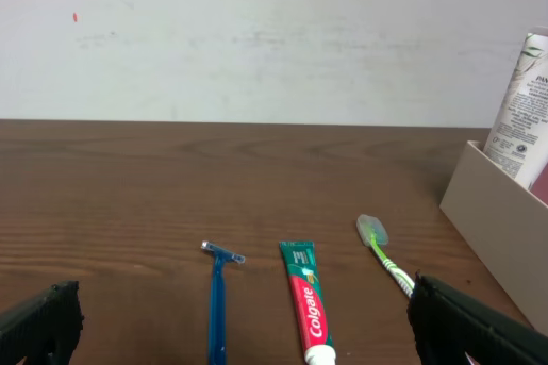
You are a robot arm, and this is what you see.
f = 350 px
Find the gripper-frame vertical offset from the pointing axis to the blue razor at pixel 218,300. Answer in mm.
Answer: Move 155 millimetres down.
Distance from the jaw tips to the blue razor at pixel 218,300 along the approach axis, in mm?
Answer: 147 millimetres ahead.
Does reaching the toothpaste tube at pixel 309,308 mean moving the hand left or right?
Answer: Pretty sure it's right.
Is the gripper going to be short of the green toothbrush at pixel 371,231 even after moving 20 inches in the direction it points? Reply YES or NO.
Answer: NO
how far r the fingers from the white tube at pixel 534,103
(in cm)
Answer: Something like 36.3 centimetres.
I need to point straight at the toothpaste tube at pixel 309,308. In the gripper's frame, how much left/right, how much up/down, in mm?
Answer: Shift 57 millimetres right and 145 millimetres down.
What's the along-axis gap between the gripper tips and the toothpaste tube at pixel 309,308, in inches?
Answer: Close to 5.1 inches.
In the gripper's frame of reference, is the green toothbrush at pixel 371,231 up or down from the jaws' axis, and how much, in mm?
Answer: Move 143 millimetres down.
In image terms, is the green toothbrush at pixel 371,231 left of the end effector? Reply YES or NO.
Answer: NO
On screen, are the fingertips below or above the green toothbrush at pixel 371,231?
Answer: In the shot, the fingertips are below the green toothbrush at pixel 371,231.
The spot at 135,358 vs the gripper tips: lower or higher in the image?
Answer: The spot at 135,358 is lower in the image.
